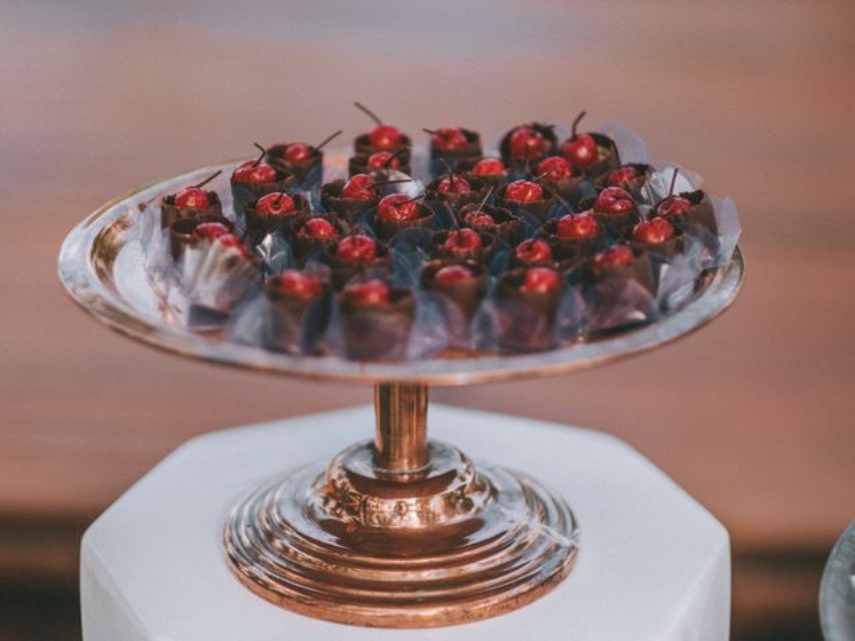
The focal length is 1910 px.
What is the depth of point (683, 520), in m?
1.028
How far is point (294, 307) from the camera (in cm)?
86.1
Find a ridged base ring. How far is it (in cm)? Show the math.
Pixel: (401, 541)
Endpoints: (225, 541), (575, 541)
Span in pixels = 575 - 225 = 350 px
Physical span ~ 17.8 cm
Depth = focal length * physical span / span in pixels = 1910 * 17.8 / 350 = 97.1 cm
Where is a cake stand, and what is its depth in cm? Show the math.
Pixel: (385, 484)
Endpoints: (59, 270), (577, 548)
Span in pixels = sqrt((577 - 59)**2 + (548 - 270)**2) = 588 px
Physical span ~ 29.7 cm
Depth = focal length * physical span / span in pixels = 1910 * 29.7 / 588 = 96.5 cm
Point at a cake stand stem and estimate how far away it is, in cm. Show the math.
Pixel: (401, 428)
Endpoints: (401, 383), (402, 473)
Span in pixels = sqrt((402 - 401)**2 + (473 - 383)**2) = 90 px
Physical span ~ 4.7 cm
Depth = focal length * physical span / span in pixels = 1910 * 4.7 / 90 = 99.7 cm
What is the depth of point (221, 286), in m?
0.892
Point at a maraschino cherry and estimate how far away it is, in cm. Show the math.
Pixel: (580, 147)
Endpoints: (577, 116), (583, 168)
Span in pixels = sqrt((583 - 577)**2 + (168 - 116)**2) = 52 px
Physical span ~ 2.9 cm
Depth = focal length * physical span / span in pixels = 1910 * 2.9 / 52 = 106.5 cm
